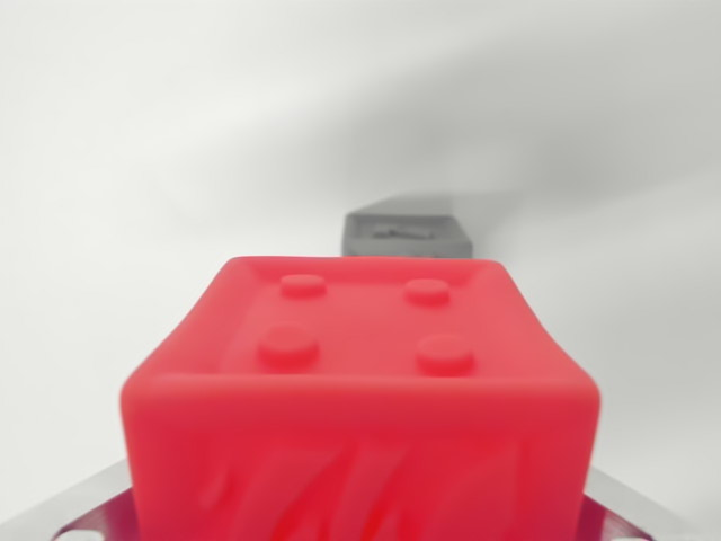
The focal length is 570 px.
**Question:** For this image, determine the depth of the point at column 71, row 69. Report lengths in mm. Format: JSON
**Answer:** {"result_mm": 261}

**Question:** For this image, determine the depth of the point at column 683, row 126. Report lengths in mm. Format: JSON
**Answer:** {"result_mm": 267}

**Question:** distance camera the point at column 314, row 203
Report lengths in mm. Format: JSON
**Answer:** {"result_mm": 279}

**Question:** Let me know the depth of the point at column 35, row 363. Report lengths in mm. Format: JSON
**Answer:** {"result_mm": 305}

